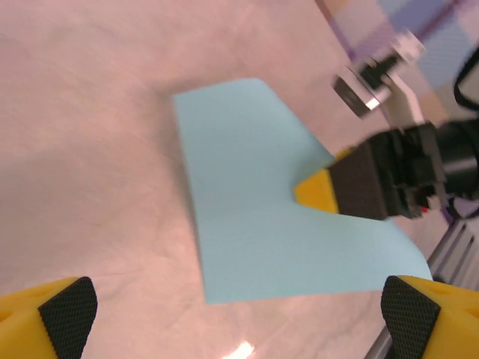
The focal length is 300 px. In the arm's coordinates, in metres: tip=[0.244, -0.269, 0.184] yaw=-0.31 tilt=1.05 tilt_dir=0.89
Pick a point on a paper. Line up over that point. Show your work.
Paper: at (247, 203)
Spot straight below the gripper: (117, 316)
Gap right in the picture ≈ 0.082 m
Gap up in the picture ≈ 0.090 m
Picture right, in the arm's axes = (cos(yaw), sin(yaw)) = (cos(-0.31), sin(-0.31)) = (0.952, -0.305)
Picture up, in the arm's axes = (-sin(yaw), cos(yaw)) = (0.305, 0.952)
Move = gap right × picture right + gap up × picture up = 0.082 × (0.952, -0.305) + 0.090 × (0.305, 0.952) = (0.106, 0.061) m
Target = tip + move = (0.244, -0.269) + (0.106, 0.061) = (0.350, -0.208) m
Distance to move = √(0.106² + 0.061²) = 0.122 m
Lined up to begin with (within 0.02 m)? 0.122 ≥ 0.02, so no
